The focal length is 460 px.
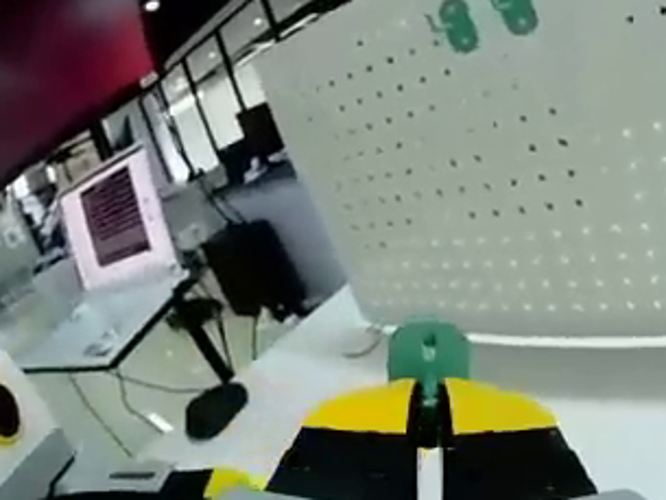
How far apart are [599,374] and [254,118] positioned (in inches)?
111.46

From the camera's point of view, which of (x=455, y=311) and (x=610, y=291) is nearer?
(x=610, y=291)

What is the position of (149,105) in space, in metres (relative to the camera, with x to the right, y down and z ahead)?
(-2.694, -1.900, 6.021)

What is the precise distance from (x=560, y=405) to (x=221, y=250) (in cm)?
259.8

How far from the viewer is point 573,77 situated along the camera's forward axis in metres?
0.277

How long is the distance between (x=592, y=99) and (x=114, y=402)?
2747mm

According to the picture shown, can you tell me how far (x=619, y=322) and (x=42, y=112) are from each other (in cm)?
87.9

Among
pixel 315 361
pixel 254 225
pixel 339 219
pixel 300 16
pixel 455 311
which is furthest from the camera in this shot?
pixel 300 16

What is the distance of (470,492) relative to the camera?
2.60 inches

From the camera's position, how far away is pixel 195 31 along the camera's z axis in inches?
198.24

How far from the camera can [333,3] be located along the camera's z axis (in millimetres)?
3781

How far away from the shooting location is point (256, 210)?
271.5 cm

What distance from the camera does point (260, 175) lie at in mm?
2818

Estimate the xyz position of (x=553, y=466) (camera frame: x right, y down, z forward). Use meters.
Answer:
(0.035, 0.039, 0.068)

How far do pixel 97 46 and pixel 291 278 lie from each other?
7.281 ft

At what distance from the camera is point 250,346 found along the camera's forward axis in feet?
8.459

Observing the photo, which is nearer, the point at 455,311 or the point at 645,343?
the point at 645,343

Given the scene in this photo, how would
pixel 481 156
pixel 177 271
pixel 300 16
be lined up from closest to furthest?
pixel 481 156 → pixel 177 271 → pixel 300 16

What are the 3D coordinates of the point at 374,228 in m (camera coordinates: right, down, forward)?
(0.045, -0.024, 0.503)

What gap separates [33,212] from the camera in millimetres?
4725

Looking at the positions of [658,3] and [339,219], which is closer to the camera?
[658,3]

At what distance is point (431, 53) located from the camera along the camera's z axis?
13.61 inches

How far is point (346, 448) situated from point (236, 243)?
8.686 ft
